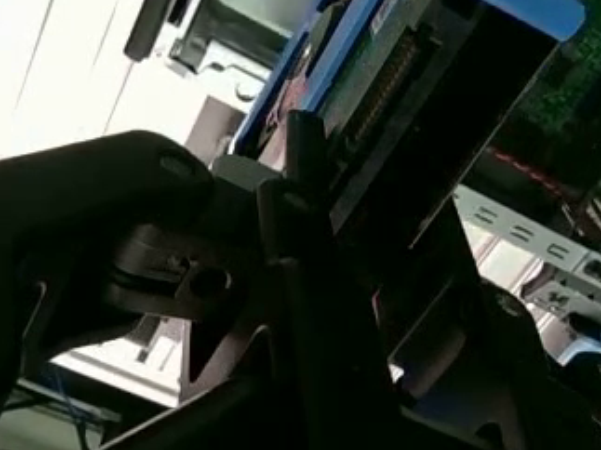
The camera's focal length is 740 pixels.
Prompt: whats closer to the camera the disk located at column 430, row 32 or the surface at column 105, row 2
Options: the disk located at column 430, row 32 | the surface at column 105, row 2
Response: the disk located at column 430, row 32

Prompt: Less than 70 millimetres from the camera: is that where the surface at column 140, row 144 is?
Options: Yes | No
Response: No

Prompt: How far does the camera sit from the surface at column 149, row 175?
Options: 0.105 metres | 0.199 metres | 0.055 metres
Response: 0.105 metres

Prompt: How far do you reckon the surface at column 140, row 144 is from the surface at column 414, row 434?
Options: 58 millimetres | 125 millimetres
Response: 58 millimetres

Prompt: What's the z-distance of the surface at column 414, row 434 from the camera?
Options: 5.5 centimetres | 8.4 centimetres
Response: 8.4 centimetres

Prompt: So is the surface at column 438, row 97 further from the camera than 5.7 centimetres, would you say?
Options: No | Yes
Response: Yes

